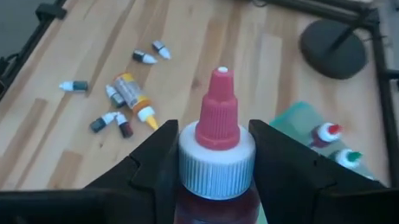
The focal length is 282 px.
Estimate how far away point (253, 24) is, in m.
0.668
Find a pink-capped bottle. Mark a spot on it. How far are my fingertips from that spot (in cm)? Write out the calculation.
Where the fingertips would meet: at (214, 129), depth ≈ 10.9 cm
Pink-capped bottle: at (217, 145), depth ≈ 8.8 cm
Ahead = object depth - fingertip depth = 8.8 - 10.9 = -2.1 cm
Right of the fingertips ≈ -0.1 cm
Down from the fingertips ≈ 0.1 cm
Total distance = √(ahead² + right² + down²) = √((-2.1)² + (-0.1)² + 0.1²) = 2.1 cm
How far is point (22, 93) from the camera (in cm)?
50.7
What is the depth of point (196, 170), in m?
0.087
